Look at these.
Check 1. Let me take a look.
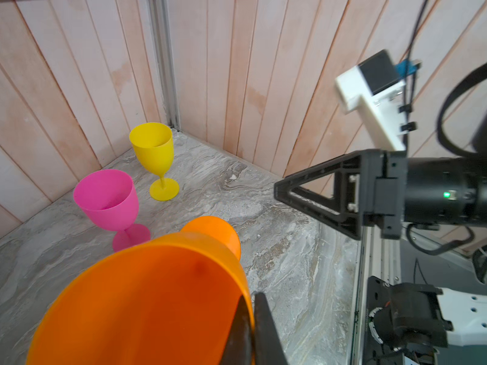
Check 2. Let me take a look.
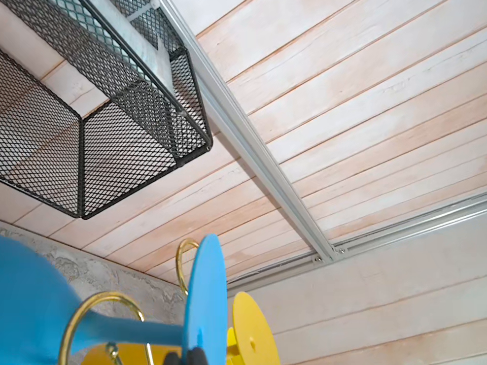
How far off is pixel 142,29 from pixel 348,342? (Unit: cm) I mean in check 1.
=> about 84.2cm
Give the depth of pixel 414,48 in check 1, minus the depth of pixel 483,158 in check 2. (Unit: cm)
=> -35.4cm
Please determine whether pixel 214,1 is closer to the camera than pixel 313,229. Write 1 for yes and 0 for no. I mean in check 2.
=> 1
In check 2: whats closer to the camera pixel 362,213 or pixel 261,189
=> pixel 261,189
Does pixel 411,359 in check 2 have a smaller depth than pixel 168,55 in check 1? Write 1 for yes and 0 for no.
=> 0
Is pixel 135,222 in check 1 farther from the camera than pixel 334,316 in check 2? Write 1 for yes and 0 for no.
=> 0
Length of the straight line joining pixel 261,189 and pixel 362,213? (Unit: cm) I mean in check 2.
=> about 29.9cm
